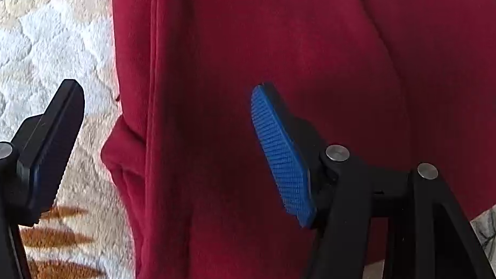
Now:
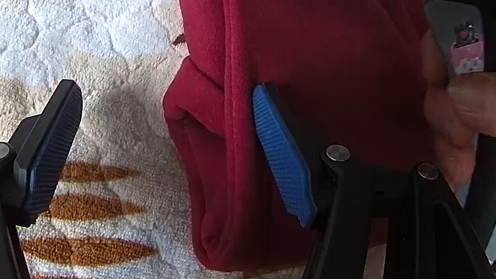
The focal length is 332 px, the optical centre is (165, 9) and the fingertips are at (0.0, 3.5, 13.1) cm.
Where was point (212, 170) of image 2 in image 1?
[140, 209]
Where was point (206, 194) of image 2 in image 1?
[141, 228]
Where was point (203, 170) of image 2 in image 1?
[136, 209]
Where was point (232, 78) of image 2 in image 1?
[152, 128]
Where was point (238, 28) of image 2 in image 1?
[160, 79]
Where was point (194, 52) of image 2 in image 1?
[124, 109]
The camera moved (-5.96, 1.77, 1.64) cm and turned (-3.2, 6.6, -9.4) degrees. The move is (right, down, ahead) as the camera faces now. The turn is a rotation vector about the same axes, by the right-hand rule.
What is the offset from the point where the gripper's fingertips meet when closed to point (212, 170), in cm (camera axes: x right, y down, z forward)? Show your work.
Same point in image 1: (140, 209)
Lens distortion: too large to triangulate
Depth ≈ 12.0 cm
Right of the camera ≈ 1.9 cm
Down from the camera ≈ 6.4 cm
Offset = (right, down, depth) - fingertips = (1.9, 6.4, 12.0) - (0.0, 3.5, 13.1) = (1.9, 2.9, -1.1) cm
Would the fingertips close on that exact spot? no
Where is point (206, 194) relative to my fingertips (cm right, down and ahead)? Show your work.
Same point in image 1: (141, 228)
Lens distortion: too large to triangulate
Depth ≈ 11.7 cm
Right of the camera ≈ 1.6 cm
Down from the camera ≈ 7.4 cm
Offset = (right, down, depth) - fingertips = (1.6, 7.4, 11.7) - (0.0, 3.5, 13.1) = (1.6, 3.9, -1.4) cm
Would the fingertips close on that exact spot? no
